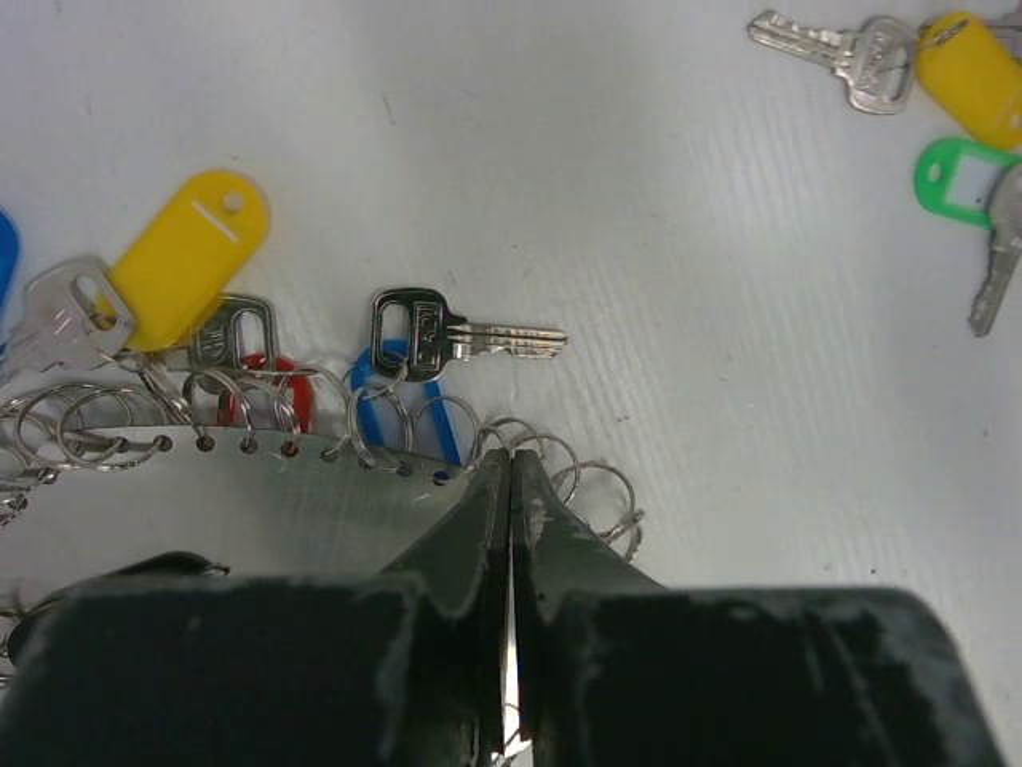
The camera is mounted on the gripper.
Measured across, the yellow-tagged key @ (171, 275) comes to 0.022 meters.
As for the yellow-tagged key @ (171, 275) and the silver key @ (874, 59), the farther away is the silver key.
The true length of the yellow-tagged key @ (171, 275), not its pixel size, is 0.043 meters.
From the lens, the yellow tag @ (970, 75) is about 0.176 meters away.
